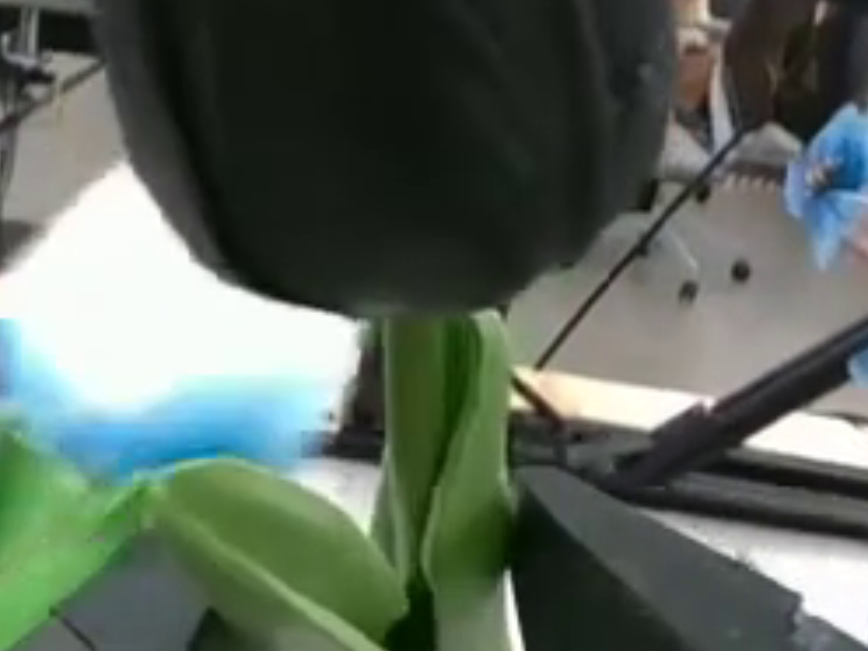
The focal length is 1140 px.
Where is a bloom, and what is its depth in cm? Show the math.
Pixel: (838, 169)
Edges: (798, 158), (866, 208)
Size in pixels = sqrt((866 - 798)^2 + (208 - 158)^2) = 84 px
True size ≈ 1.9 cm
Distance from the camera = focal length * true size / size in pixels = 1140 * 1.9 / 84 = 25.8 cm
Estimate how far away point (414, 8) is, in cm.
6.5
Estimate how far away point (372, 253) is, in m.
0.073
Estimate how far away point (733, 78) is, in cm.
362.3
